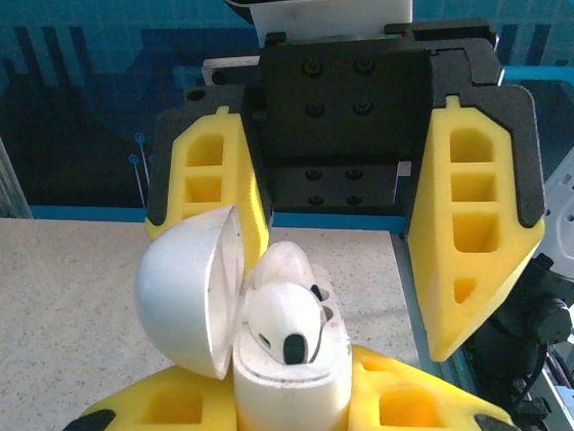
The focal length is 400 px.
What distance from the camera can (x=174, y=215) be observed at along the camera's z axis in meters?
0.107

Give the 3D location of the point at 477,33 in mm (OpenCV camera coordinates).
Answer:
(60, -58, 126)

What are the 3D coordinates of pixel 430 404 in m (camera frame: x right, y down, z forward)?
(0.024, 0.032, 0.065)

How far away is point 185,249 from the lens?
67 mm

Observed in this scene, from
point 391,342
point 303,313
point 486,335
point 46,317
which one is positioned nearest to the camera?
point 303,313

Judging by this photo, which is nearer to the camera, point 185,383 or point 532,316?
point 185,383

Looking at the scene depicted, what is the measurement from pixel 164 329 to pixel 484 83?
0.334ft

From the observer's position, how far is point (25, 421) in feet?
1.230

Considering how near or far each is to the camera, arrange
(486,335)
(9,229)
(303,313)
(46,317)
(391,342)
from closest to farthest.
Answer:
1. (303,313)
2. (486,335)
3. (391,342)
4. (46,317)
5. (9,229)

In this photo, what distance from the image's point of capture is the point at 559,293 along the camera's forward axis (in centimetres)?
32.9

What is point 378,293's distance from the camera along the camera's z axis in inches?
20.50

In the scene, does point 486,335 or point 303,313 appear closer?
point 303,313

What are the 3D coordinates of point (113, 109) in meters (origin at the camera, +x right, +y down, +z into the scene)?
(-0.283, -0.173, 0.648)

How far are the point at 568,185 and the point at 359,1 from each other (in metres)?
0.283

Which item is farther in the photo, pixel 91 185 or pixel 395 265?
pixel 91 185

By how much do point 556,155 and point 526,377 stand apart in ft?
1.294

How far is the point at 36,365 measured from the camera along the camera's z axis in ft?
1.411

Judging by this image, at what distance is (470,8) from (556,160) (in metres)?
0.281

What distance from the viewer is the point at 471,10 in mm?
530

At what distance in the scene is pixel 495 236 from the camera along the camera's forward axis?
96mm

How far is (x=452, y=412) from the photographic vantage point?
0.061 metres

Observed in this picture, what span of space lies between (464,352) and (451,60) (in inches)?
15.87

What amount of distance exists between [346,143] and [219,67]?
0.171ft
